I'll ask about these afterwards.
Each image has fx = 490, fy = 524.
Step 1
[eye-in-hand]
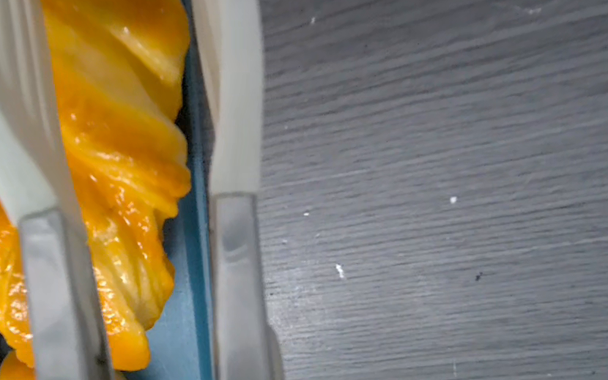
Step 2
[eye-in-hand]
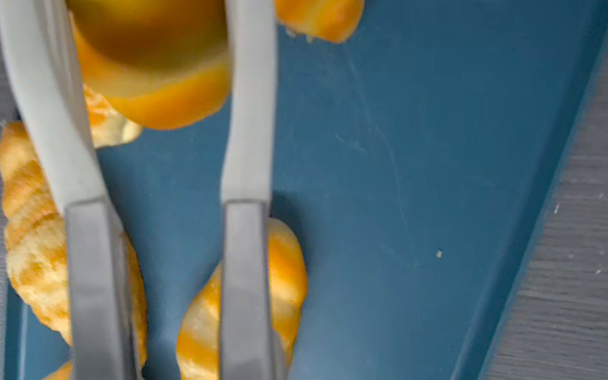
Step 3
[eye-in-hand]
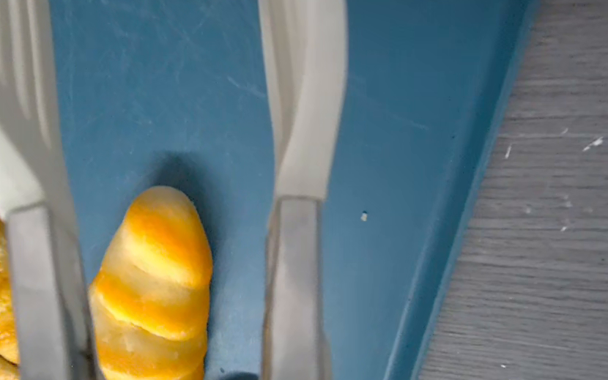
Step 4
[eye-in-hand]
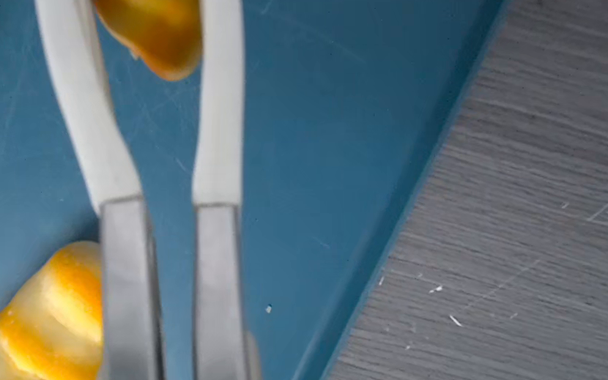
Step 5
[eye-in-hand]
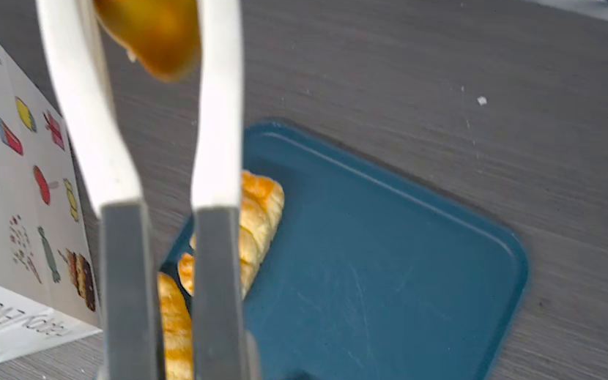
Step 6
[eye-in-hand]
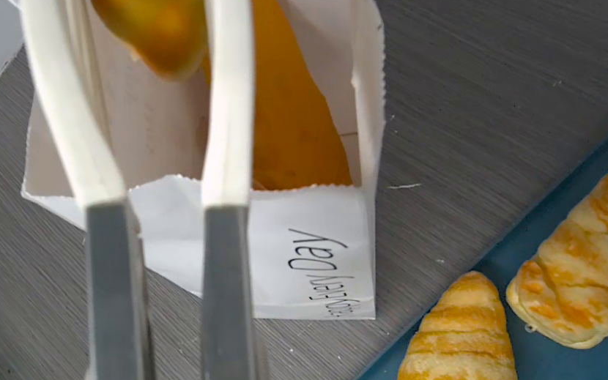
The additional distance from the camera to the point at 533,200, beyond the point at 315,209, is 25.0 centimetres.
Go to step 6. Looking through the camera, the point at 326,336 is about 38.4 centimetres away.
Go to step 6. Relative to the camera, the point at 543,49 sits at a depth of 44.1 centimetres.
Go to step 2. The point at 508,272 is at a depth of 25.8 centimetres.
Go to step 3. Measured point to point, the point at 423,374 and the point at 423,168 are 8.7 centimetres apart.
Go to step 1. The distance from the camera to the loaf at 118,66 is 12.7 centimetres.
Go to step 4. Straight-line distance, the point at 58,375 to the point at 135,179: 14.8 centimetres.
